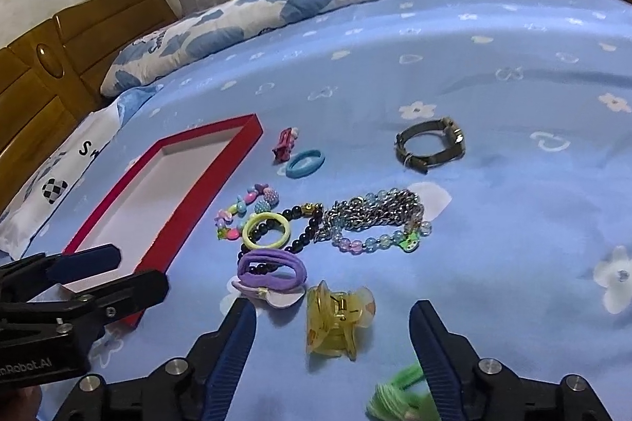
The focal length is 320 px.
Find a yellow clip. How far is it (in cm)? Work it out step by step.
Location: (333, 314)
Edge pixels: (307, 316), (368, 325)
Apparent span = sqrt((368 - 307)**2 + (325 - 316)**2) = 62 px
Physical span ~ 3.4 cm
Distance = focal length * physical span / apparent span = 320 * 3.4 / 62 = 17.5 cm
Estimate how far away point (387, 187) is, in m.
0.24
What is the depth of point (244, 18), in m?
0.85
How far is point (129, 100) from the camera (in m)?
0.76
